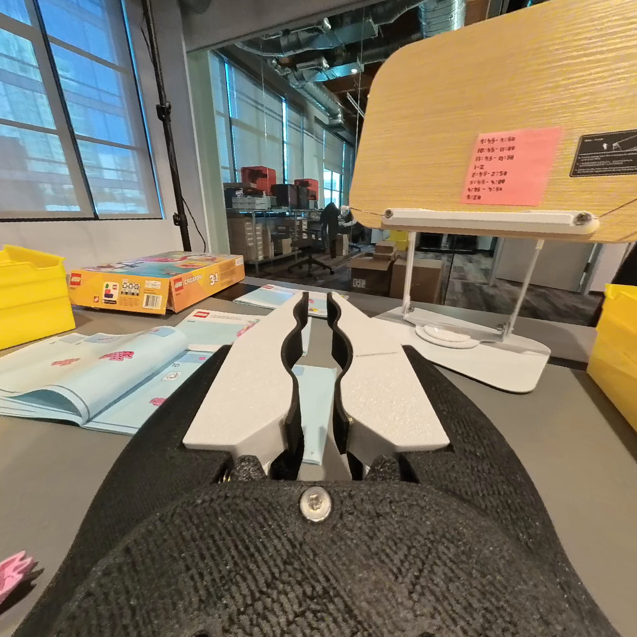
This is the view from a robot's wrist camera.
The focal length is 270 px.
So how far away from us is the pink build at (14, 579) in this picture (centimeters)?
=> about 12.0 cm
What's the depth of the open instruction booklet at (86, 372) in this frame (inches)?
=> about 9.3 in
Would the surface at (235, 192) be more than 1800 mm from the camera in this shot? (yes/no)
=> yes
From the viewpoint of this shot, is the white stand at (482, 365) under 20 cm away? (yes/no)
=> no
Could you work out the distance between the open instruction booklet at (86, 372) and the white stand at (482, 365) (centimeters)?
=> about 40.7 cm
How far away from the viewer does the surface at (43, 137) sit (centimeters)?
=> about 222.7 cm
